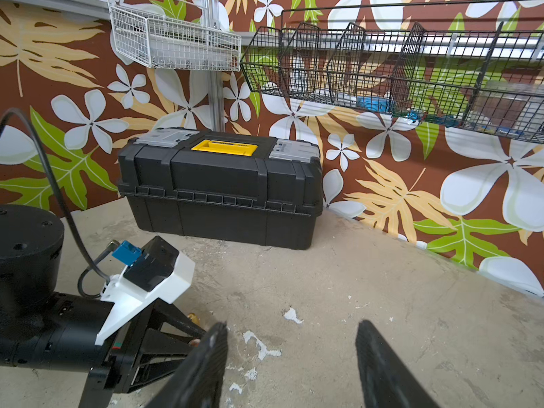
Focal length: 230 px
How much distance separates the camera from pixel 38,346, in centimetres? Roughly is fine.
20 centimetres
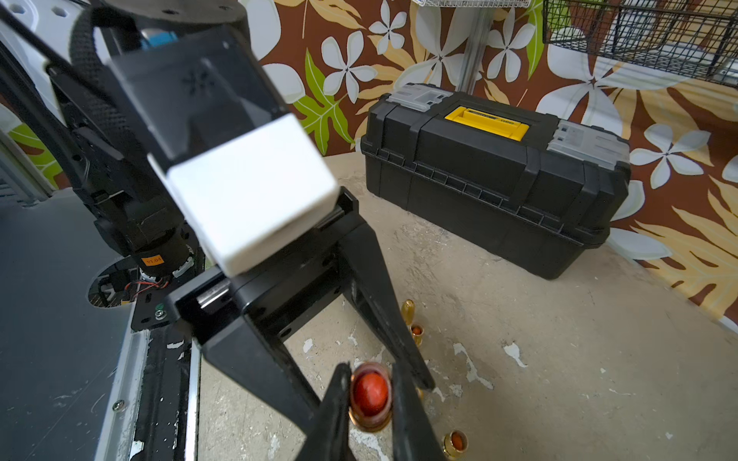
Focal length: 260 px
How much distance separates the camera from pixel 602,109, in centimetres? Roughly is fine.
50 centimetres
